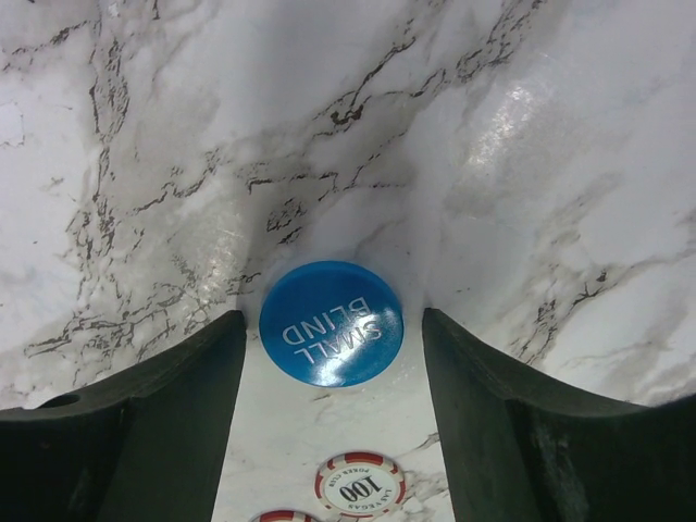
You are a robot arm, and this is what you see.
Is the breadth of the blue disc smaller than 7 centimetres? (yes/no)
Yes

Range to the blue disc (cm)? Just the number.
14.5

